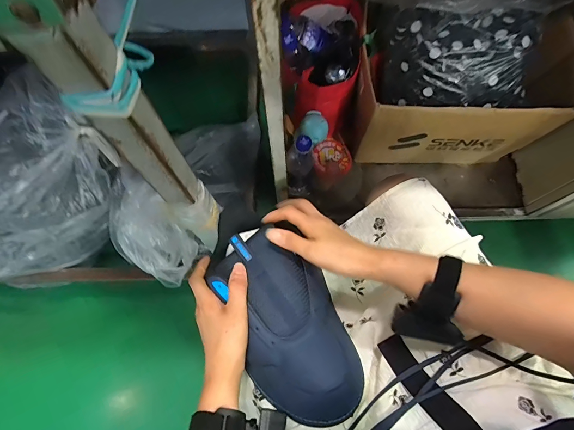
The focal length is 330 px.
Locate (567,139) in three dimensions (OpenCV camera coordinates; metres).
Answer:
(0.719, -0.195, 0.839)

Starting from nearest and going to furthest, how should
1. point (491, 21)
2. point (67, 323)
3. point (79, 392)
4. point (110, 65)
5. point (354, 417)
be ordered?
1. point (110, 65)
2. point (354, 417)
3. point (491, 21)
4. point (67, 323)
5. point (79, 392)

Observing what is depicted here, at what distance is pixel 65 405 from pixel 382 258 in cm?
143.2

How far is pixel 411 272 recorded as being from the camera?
33.2 cm

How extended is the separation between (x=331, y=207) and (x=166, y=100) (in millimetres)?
615

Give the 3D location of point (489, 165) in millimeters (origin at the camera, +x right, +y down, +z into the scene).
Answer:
(547, -133, 884)

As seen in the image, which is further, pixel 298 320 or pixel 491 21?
pixel 491 21

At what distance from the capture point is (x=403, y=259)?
337 mm

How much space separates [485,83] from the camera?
25.65 inches

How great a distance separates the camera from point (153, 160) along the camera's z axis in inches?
10.00

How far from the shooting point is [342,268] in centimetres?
35.1

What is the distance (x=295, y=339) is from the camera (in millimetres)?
379

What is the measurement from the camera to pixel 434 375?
15.23 inches

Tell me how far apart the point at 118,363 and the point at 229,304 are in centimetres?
102.1

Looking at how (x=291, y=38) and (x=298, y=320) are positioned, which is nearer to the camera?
(x=298, y=320)

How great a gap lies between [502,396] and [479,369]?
0.102ft

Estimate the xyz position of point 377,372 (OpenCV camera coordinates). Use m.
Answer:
(0.113, 0.197, 0.410)

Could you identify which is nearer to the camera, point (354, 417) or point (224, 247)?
point (354, 417)

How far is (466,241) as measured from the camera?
44.5 centimetres

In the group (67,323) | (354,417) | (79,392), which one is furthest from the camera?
(79,392)

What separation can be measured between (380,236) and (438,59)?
391 millimetres

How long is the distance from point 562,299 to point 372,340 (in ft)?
0.70

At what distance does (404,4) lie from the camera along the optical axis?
625 millimetres
